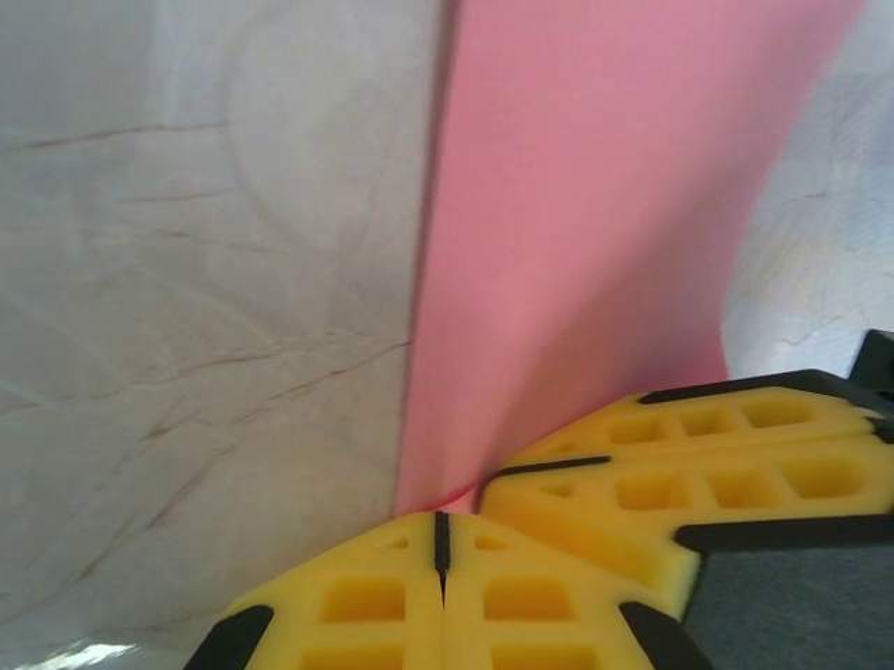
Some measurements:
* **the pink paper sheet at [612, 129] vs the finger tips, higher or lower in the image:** higher
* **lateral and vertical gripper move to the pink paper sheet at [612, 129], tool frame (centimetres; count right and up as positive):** [3, 6]
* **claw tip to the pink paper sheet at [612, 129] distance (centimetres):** 7
